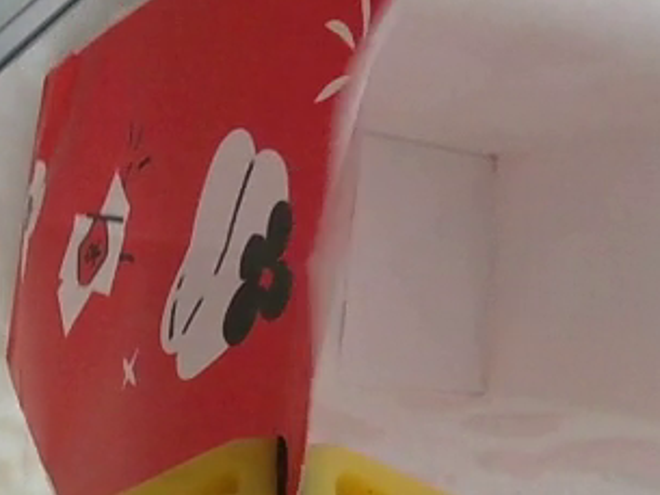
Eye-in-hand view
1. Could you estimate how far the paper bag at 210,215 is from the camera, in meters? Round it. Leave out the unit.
0.13
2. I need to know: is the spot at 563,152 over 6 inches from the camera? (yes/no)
Yes
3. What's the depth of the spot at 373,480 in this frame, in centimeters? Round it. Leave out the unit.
8
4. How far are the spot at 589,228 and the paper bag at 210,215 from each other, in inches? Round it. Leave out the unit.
10
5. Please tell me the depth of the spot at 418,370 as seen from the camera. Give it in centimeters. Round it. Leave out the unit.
37
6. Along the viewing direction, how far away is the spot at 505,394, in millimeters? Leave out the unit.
367
